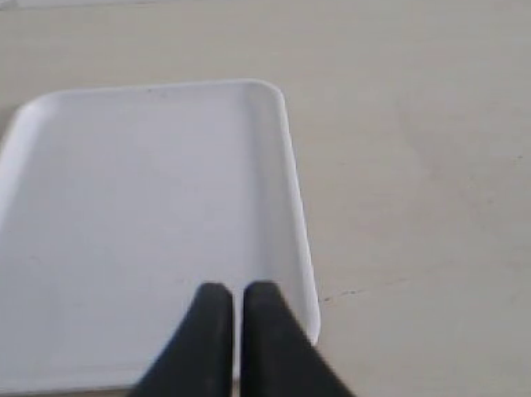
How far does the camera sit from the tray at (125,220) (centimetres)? About 40.4 cm
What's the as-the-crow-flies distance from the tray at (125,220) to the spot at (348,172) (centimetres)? About 14.3 cm
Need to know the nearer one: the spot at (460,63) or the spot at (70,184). The spot at (70,184)
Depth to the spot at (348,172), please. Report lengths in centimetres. About 43.3 cm
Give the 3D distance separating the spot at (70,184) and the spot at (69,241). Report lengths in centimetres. About 5.3 cm
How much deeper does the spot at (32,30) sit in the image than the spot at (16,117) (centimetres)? About 12.8 cm
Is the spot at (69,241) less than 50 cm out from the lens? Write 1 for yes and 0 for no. 1
